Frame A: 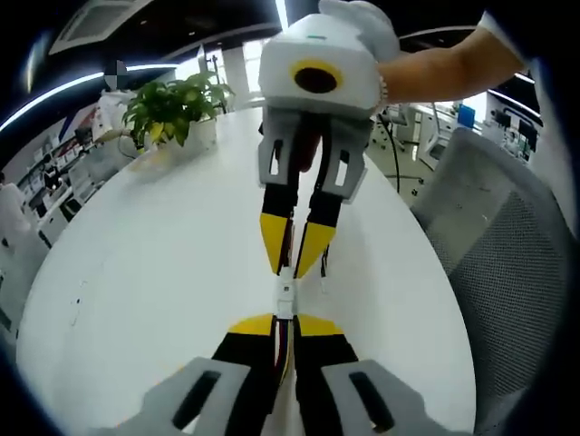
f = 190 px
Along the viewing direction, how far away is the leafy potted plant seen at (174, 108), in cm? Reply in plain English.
Its depth is about 42.2 cm.
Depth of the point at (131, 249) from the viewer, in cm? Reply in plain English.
26.1 cm from the camera.
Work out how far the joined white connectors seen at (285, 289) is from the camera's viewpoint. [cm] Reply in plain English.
Approximately 13.8 cm.
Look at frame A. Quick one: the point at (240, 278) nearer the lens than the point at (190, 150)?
Yep
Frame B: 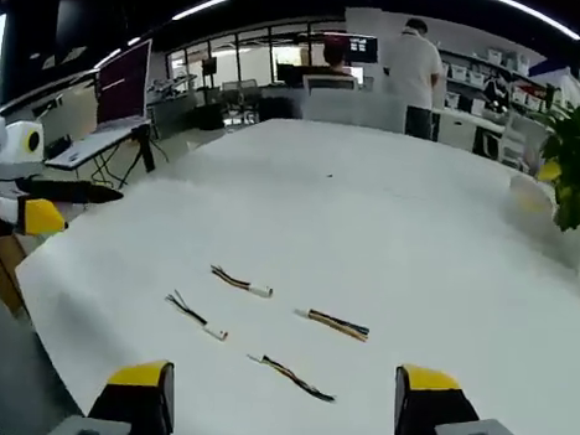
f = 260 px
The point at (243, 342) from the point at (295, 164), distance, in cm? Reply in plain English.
48.6 cm or so.
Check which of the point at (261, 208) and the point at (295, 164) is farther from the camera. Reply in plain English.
The point at (295, 164) is more distant.
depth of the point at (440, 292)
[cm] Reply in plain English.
The point at (440, 292) sits about 27.9 cm away.
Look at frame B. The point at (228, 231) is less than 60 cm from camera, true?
Yep
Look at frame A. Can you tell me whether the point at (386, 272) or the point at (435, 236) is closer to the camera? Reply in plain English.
The point at (386, 272) is closest.
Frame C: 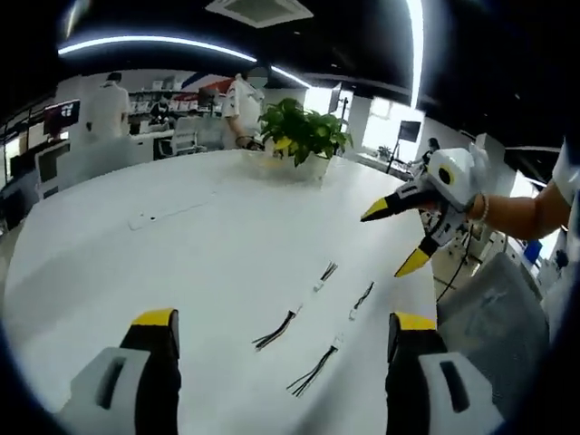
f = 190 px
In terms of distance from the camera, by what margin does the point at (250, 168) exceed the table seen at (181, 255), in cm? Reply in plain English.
Just about 52.9 cm.
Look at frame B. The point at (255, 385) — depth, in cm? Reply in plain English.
The point at (255, 385) sits about 19.4 cm away.
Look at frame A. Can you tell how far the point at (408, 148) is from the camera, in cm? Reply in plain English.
Roughly 259.9 cm from the viewpoint.
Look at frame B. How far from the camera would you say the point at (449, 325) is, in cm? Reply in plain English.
The depth is 23.6 cm.
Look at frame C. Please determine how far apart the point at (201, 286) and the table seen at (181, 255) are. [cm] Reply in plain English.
Roughly 8.0 cm in a straight line.
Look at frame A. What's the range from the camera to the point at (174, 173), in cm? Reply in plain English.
49.1 cm from the camera.
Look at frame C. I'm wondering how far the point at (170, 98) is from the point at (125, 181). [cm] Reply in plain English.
~566.6 cm
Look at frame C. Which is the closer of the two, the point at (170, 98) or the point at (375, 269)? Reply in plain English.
That's the point at (375, 269).
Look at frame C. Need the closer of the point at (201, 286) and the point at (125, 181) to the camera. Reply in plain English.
The point at (201, 286) is nearer the lens.
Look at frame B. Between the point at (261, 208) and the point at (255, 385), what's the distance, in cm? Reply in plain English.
About 30.8 cm.
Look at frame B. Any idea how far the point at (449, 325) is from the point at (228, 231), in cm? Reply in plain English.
The distance is about 33.4 cm.
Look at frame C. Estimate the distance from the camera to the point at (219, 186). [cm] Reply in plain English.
I'd estimate 57.1 cm.
